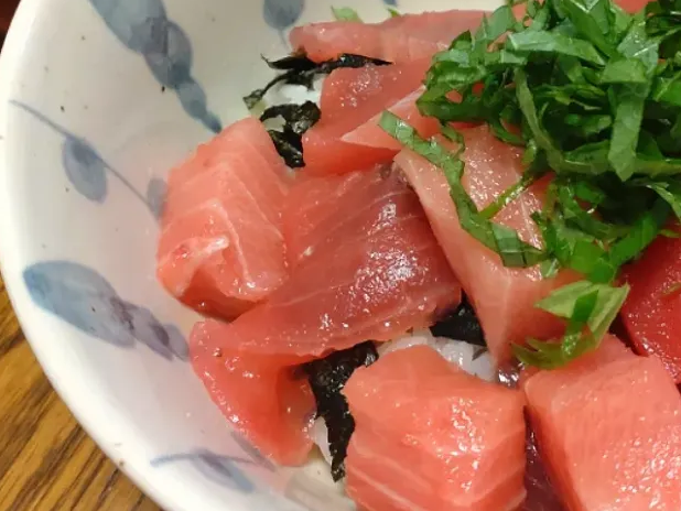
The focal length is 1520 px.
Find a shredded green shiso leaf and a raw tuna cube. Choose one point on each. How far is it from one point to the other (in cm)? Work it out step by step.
Shredded green shiso leaf: pixel (604, 124), depth ≈ 25.4 cm
Raw tuna cube: pixel (354, 274), depth ≈ 26.2 cm
Gap in the image plane ≈ 4.9 cm
Depth gap = 26.2 - 25.4 = 0.8 cm
Straight-line distance = sqrt(gap in the image plane^2 + depth gap^2) = sqrt(4.9^2 + 0.8^2) = 5.0 cm
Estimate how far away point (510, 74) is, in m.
0.264
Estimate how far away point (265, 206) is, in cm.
27.8
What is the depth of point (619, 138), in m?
0.250
